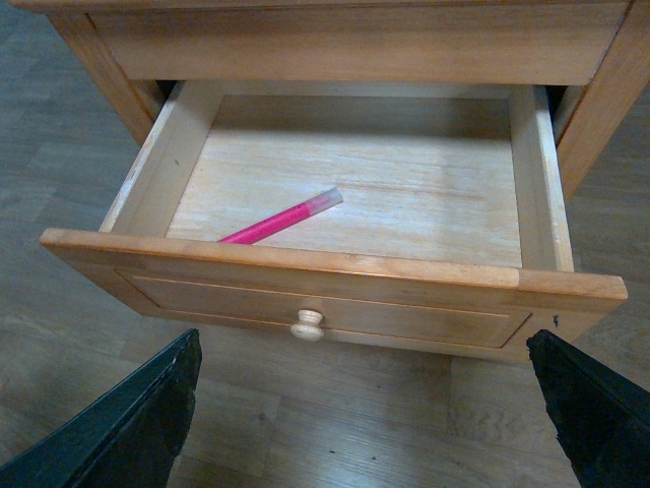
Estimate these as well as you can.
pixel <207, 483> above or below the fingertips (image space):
below
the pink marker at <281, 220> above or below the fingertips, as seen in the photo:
above
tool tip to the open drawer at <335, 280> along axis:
12.7 cm
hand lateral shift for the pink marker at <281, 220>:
5.0 cm left
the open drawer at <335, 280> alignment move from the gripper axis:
0.2 cm left and 6.9 cm down
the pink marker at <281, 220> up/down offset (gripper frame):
9.6 cm down
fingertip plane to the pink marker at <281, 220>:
26.5 cm
